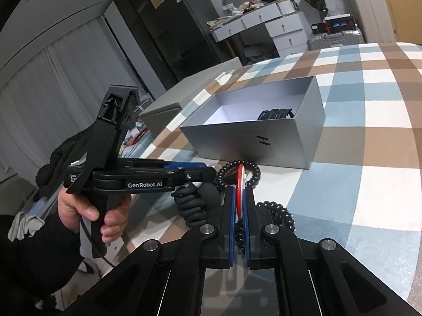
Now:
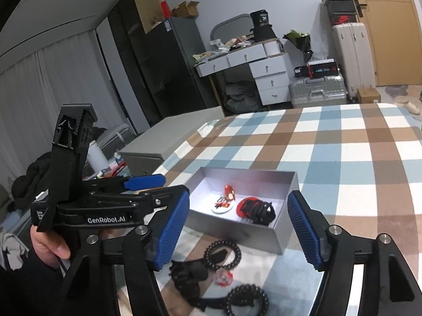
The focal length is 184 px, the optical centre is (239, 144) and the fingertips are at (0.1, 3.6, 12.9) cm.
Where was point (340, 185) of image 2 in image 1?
[366, 101]
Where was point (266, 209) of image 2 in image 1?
[285, 115]
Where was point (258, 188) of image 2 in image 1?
[276, 102]
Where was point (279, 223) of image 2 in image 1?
[301, 117]
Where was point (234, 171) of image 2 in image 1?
[250, 92]
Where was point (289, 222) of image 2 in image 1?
[314, 130]
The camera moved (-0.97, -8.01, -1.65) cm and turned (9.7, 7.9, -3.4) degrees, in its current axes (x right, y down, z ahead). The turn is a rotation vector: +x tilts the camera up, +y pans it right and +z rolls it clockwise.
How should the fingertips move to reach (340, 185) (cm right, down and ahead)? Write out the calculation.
Match in image 1: (366, 101)
Lens distortion: too large to triangulate
Depth ≈ 26.0 cm
Right of the camera ≈ 16.4 cm
Down from the camera ≈ 6.7 cm
Offset = (right, down, depth) - fingertips = (16.4, 6.7, 26.0) - (0.1, 3.6, 12.9) = (16.3, 3.1, 13.1) cm
Would the fingertips close on that exact spot? no
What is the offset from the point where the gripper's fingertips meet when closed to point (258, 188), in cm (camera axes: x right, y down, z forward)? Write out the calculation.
Match in image 1: (276, 102)
Lens distortion: small
With the camera's turn undone = (276, 102) rotated by (-9.7, -7.9, 3.4) degrees = (251, 136)
Shift in y = 136 - 188 = -52 px
Pixels from centre = 136 - 144 = -8 px
Depth = (focal length × move down - pixels from centre × move ahead) / shift = (184 × (-8.01) - (-8) × (-1.65)) / (-52) = (-1473.84 - 13.2) / (-52) = -1487.04 / (-52) = 28.6 cm
Right of the camera = (x - centre x) × depth / focal length = (258 - 239) × 28.6 / 184 = 3.0 cm
Down from the camera = (y - centre y) × depth / focal length = (188 - 144) × 28.6 / 184 = 6.8 cm
Offset = (right, down, depth) - fingertips = (3.0, 6.8, 28.6) - (0.1, 3.6, 12.9) = (2.9, 3.2, 15.7) cm
Would the fingertips close on that exact spot? no
